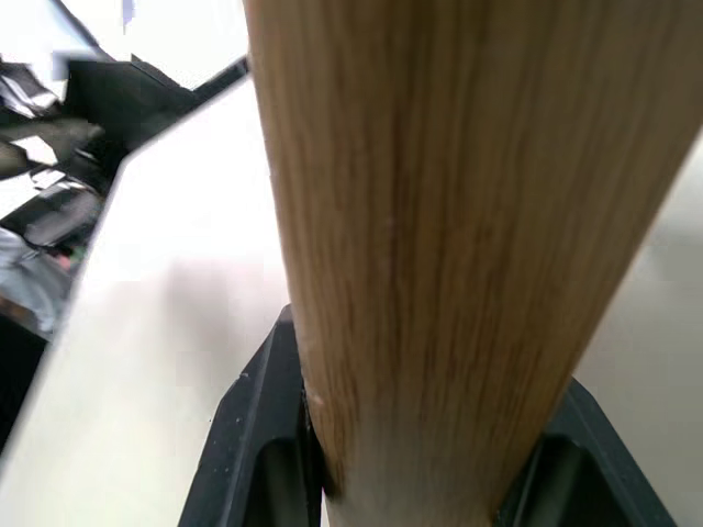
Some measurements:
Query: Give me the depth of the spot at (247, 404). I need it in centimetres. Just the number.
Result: 6.2
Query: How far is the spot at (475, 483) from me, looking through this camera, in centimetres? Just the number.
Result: 5.9
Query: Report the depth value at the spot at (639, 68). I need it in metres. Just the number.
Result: 0.033
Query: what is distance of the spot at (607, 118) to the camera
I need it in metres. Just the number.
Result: 0.035
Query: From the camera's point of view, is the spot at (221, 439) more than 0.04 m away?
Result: yes
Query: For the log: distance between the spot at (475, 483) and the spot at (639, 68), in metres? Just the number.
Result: 0.052
